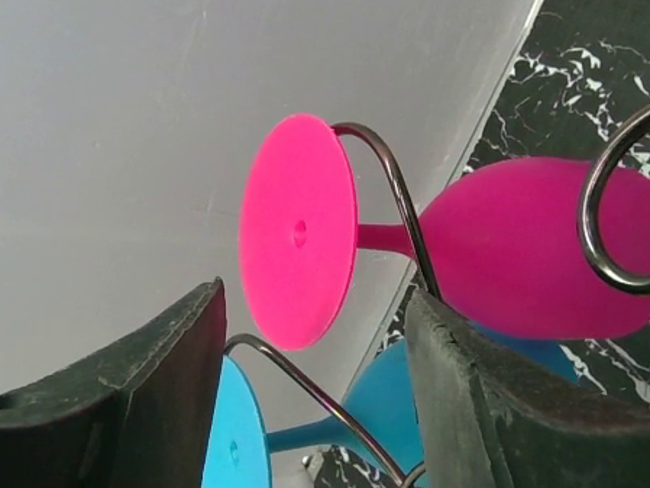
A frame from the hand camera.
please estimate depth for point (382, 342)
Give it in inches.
That's 26.4 in.
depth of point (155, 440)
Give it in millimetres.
That's 91 mm.
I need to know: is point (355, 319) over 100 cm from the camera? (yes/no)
No.
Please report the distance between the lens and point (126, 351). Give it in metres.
Maybe 0.098 m.
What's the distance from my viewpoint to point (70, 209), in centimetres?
I'd estimate 45.9 cm.
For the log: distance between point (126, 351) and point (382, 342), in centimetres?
Estimated: 59.0 cm.
